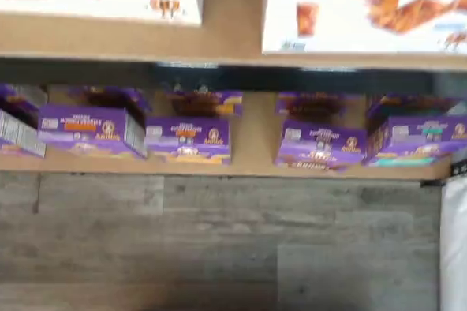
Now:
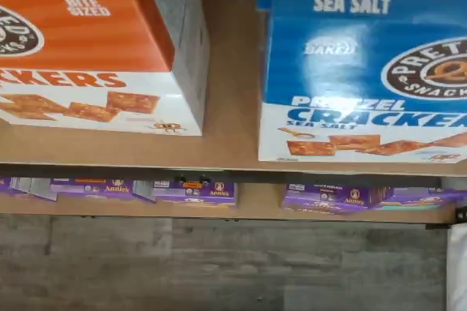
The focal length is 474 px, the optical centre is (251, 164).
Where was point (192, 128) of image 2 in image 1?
[191, 6]
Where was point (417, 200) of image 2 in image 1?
[414, 149]
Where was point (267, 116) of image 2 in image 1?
out of view
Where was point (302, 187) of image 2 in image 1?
[298, 135]
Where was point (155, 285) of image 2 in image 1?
[146, 244]
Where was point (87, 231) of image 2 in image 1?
[77, 190]
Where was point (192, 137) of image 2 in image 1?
[190, 29]
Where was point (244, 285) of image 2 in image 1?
[238, 243]
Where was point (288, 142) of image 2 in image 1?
[298, 6]
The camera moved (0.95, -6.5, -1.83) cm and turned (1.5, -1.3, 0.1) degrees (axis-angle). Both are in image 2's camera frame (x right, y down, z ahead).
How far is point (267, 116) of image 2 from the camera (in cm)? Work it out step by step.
Same point in image 1: out of view, so can't triangulate
Depth by eye: about 22.9 cm
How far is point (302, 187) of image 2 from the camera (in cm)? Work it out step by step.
Same point in image 1: (298, 135)
Lens distortion: small
Without the rotation = (298, 135) rotated by (-1.5, 1.3, -0.1) degrees = (309, 147)
Disparity in y = 147 - 187 = -40 px
Pixels from centre = 147 - 164 = -17 px
Depth = (focal length * move down - pixels from centre * move ahead) / disparity = (474 * (-6.5) - (-17) * (-1.83)) / (-40) = (-3081 - 31.11) / (-40) = -3112.11 / (-40) = 77.8 cm
